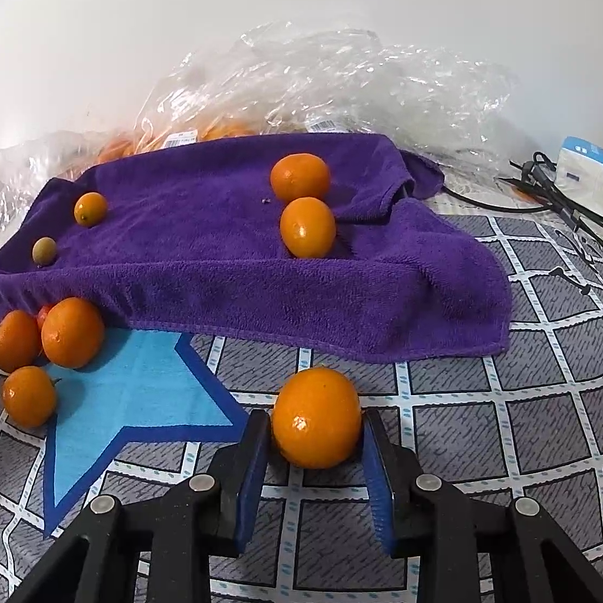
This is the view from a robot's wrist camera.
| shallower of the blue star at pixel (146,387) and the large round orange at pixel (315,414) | large round orange |
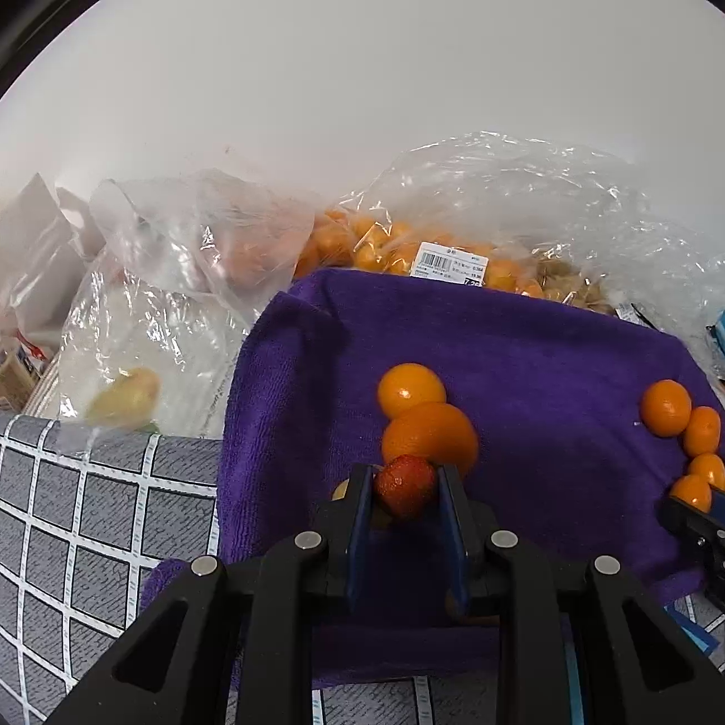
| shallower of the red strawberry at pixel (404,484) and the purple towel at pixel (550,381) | red strawberry |
